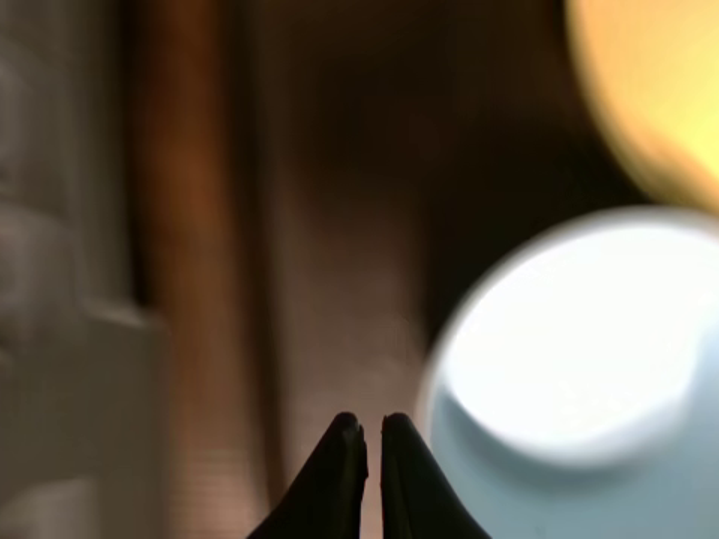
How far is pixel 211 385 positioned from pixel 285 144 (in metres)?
0.096

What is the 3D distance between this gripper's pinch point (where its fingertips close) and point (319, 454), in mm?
20

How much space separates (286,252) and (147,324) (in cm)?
5.8

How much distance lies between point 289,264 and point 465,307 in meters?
0.068

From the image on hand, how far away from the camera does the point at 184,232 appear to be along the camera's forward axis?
18.2cm

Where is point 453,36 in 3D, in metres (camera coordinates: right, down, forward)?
(0.034, -0.084, 0.176)

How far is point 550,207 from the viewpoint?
181 millimetres

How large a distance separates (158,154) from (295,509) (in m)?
0.153

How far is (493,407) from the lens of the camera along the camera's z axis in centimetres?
18.3

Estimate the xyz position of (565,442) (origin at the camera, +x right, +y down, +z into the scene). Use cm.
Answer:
(7.8, 6.6, 18.3)

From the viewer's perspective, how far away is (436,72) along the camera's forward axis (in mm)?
177

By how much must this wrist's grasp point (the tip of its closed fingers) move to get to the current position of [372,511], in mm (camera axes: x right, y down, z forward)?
(5, 60, 92)

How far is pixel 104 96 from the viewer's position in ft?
0.573

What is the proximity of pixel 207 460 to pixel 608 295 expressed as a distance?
16.5 centimetres

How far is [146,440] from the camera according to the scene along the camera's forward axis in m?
0.177

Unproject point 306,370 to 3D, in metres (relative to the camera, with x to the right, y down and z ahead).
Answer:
(-0.020, 0.039, 0.187)

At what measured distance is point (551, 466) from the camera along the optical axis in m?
0.182

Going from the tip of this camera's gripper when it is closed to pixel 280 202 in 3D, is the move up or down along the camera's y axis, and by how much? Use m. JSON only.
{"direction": "up", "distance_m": 0.059}

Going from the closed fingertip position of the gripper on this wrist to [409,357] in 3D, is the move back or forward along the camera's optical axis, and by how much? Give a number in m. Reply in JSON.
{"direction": "forward", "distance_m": 0.091}

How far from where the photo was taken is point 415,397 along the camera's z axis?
0.187 m

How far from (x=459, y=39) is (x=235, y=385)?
0.153 m

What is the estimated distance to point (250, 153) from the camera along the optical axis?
179 mm
